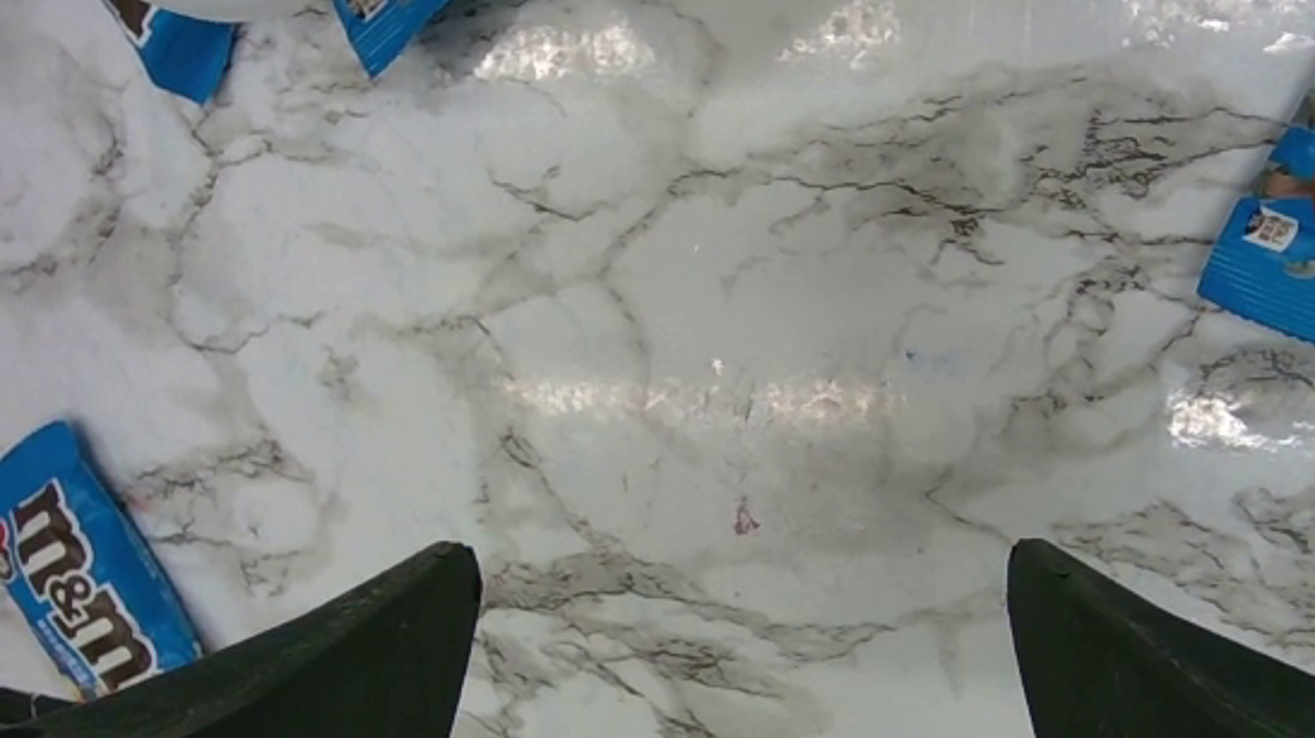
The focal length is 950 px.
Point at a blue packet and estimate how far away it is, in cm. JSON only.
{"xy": [82, 578], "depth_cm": 31.1}
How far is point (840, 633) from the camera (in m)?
0.257
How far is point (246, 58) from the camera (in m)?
0.254
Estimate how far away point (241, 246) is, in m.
0.274
